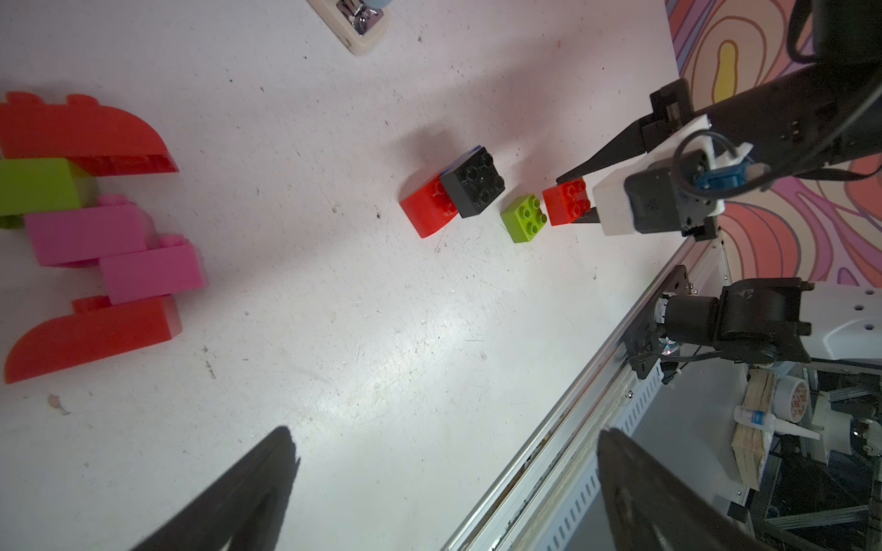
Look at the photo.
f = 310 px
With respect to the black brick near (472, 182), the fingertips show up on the left side of the frame.
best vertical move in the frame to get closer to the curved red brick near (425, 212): up
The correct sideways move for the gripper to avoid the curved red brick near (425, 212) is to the right.
